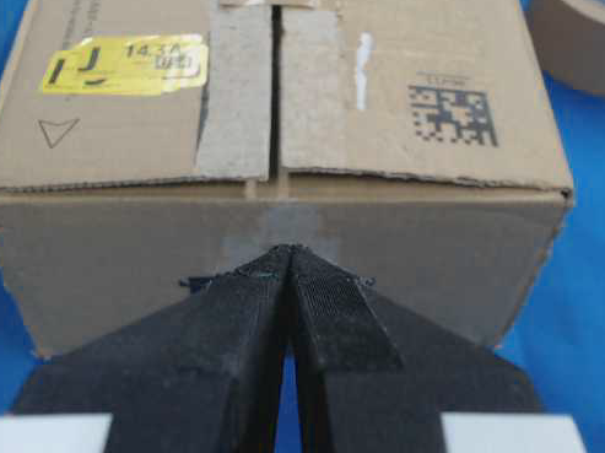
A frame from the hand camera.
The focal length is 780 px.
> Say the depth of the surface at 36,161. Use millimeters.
251 millimeters.
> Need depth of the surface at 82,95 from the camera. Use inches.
10.7 inches.
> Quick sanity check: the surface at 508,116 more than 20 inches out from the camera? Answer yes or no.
No.
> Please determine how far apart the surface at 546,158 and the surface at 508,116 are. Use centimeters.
2.2 centimeters.
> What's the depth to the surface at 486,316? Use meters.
0.310 meters.
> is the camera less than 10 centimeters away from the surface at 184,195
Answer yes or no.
No.
